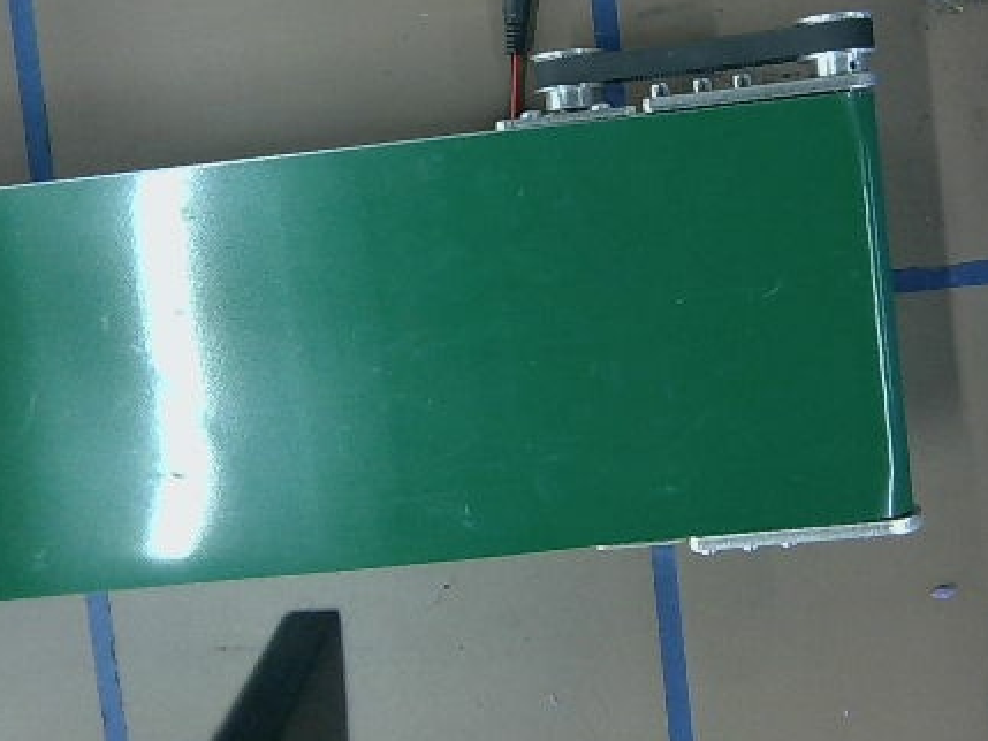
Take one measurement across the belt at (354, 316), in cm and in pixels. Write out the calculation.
True span ≈ 15.1 cm
Opposite edges: (339, 150), (379, 567)
Span in pixels = √((379 - 339)² + (567 - 150)²) = 419 px
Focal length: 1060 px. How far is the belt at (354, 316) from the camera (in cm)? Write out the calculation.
Depth = focal length · true span / span in pixels = 1060 · 15.1 / 419 = 38.2 cm
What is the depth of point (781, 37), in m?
0.37
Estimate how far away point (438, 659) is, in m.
0.45
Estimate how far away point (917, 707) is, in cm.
44.5
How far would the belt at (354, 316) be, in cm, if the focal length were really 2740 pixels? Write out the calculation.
Depth = focal length · true span / span in pixels = 2740 · 15.1 / 419 = 98.7 cm
